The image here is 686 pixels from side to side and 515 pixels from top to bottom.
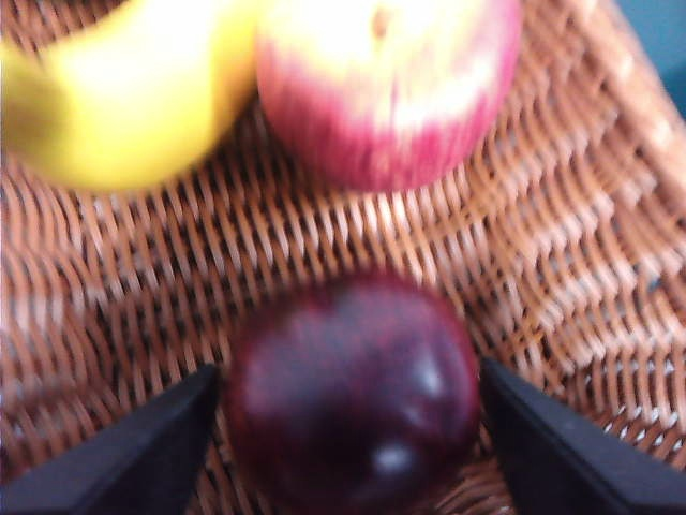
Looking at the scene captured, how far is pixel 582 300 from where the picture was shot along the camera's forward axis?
0.480 feet

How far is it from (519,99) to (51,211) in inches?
5.79

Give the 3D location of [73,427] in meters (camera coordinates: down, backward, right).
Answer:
(0.045, -0.130, -0.074)

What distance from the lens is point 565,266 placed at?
0.148 m

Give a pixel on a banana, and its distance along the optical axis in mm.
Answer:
(130, 97), 109 mm

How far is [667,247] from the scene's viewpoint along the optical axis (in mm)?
124

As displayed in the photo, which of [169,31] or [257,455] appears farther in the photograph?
[169,31]

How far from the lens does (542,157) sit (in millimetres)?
146

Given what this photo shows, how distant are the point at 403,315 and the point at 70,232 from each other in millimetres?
115

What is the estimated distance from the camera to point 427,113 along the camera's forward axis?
0.110m

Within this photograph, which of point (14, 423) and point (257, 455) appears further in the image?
point (14, 423)

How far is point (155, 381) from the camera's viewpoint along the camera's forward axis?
149 millimetres

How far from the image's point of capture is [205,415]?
11.2cm

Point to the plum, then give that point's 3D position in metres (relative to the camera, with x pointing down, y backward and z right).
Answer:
(354, 408), at (0.028, -0.092, 0.001)

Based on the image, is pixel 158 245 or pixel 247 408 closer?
pixel 247 408

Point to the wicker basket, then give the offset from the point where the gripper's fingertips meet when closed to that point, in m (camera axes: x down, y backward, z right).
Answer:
[557,237], offset (-0.036, -0.025, 0.062)

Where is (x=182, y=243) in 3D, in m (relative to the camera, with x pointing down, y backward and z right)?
(-0.005, -0.161, -0.056)

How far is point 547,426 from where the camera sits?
0.287 feet

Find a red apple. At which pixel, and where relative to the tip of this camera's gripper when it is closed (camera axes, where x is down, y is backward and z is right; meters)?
(386, 87), offset (-0.068, 0.014, 0.007)

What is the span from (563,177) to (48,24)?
0.185 meters

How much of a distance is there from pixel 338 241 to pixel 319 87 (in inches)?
2.49
